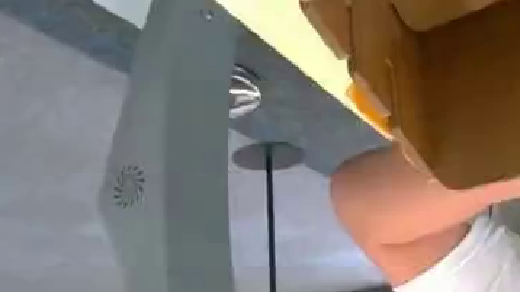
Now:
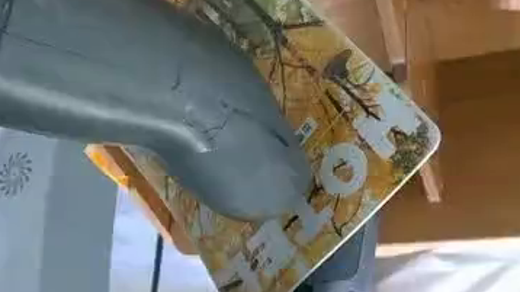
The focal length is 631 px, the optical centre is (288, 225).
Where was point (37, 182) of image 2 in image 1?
[151, 191]
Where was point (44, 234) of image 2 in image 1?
[165, 242]
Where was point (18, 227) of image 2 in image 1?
[139, 239]
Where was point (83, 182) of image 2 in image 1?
[194, 186]
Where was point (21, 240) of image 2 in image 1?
[144, 251]
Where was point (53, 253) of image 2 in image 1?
[176, 259]
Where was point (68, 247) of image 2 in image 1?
[190, 252]
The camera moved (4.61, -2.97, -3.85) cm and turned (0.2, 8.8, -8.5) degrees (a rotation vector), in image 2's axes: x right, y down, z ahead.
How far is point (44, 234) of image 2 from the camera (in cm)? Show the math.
Match in image 1: (165, 242)
Lens distortion: small
Without the rotation = (165, 242) rotated by (-0.2, -8.8, 8.5) degrees = (59, 218)
Shift in y = 218 − 234 = -16 px
Pixels from centre = 218 − 225 = -7 px
Depth = (focal length × move down − pixels from centre × move ahead) / shift = (631 × (-2.97) − (-7) × (-3.85)) / (-16) = (-1874.07 − 26.95) / (-16) = -1901.02 / (-16) = 118.8 cm
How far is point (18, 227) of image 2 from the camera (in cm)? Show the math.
Match in image 1: (139, 239)
Lens distortion: small
Without the rotation = (139, 239) rotated by (-0.2, -8.8, 8.5) degrees = (32, 211)
Shift in y = 211 − 227 = -16 px
Pixels from centre = 211 − 225 = -14 px
Depth = (focal length × move down − pixels from centre × move ahead) / shift = (631 × (-2.97) − (-14) × (-3.85)) / (-16) = (-1874.07 − 53.9) / (-16) = -1927.97 / (-16) = 120.5 cm
